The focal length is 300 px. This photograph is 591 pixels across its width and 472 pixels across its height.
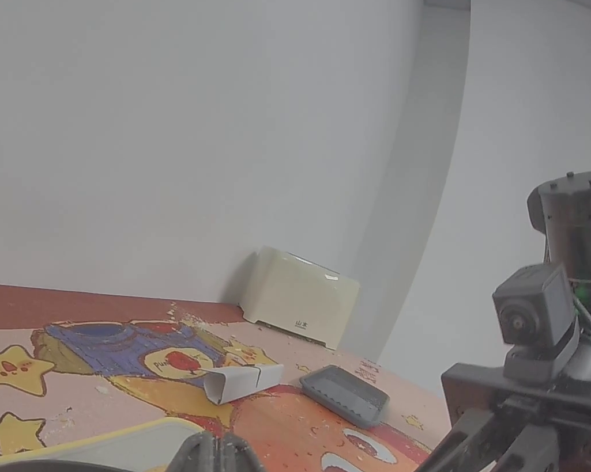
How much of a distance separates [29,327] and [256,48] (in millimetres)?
566

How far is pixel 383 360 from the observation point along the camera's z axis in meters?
1.316

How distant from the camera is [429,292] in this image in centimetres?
130.6

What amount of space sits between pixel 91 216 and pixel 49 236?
0.200ft

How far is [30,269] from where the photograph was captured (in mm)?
256

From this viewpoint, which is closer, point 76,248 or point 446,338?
point 76,248

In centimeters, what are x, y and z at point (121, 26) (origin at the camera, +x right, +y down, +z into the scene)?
(-18.9, -26.7, 29.3)

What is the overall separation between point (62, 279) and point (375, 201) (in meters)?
1.424

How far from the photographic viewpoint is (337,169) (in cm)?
98.1

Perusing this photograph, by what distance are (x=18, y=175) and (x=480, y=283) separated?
1.504 meters

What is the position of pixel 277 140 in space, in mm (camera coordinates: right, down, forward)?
(-33, -208, 656)

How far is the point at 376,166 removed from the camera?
136.9 cm

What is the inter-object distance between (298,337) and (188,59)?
1.806 ft

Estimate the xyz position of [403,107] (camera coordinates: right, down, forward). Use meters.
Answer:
(0.591, -0.681, 1.593)

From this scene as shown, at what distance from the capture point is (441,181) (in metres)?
1.410

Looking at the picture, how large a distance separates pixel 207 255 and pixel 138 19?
40.1 cm

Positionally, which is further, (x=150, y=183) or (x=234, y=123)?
(x=234, y=123)

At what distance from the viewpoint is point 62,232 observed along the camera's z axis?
0.289 meters

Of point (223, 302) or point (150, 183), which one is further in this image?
point (223, 302)

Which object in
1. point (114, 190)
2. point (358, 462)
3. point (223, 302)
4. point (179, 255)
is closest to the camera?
point (358, 462)

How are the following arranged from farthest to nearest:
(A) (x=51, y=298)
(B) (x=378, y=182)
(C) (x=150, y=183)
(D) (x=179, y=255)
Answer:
(B) (x=378, y=182) → (D) (x=179, y=255) → (C) (x=150, y=183) → (A) (x=51, y=298)

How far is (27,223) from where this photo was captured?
24.8 cm

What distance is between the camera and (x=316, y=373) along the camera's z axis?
1.255ft
